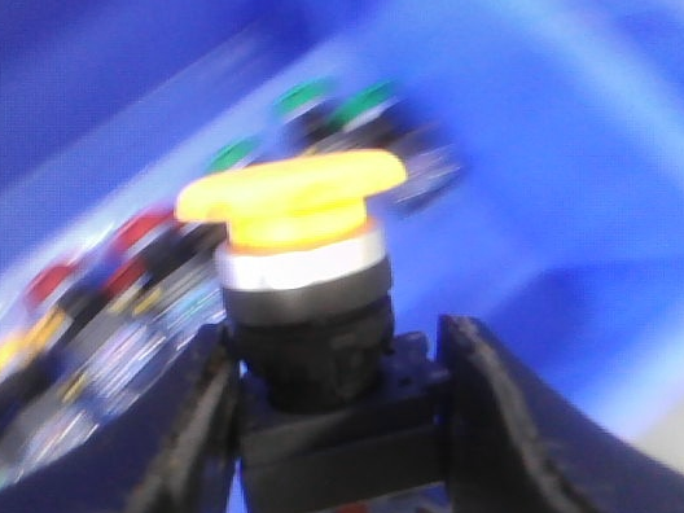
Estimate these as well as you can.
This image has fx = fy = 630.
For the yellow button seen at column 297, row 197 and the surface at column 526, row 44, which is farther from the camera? the surface at column 526, row 44
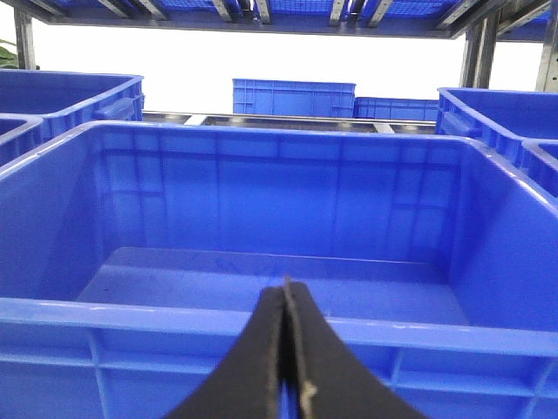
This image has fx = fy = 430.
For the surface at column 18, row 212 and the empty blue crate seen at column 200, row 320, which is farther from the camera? the surface at column 18, row 212
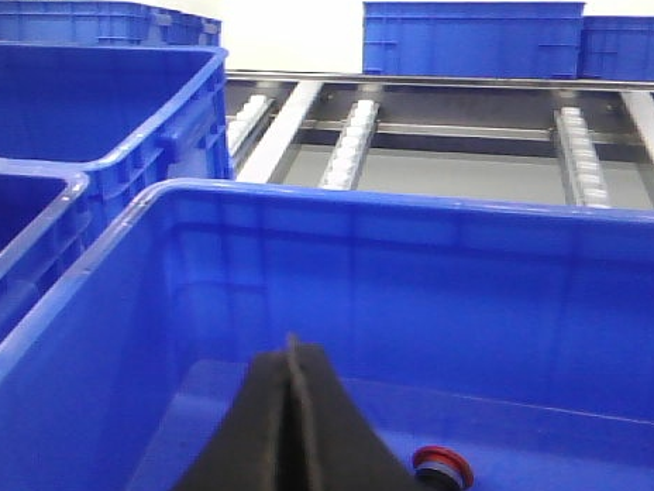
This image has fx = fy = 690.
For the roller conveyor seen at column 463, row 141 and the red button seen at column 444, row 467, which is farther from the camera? the roller conveyor
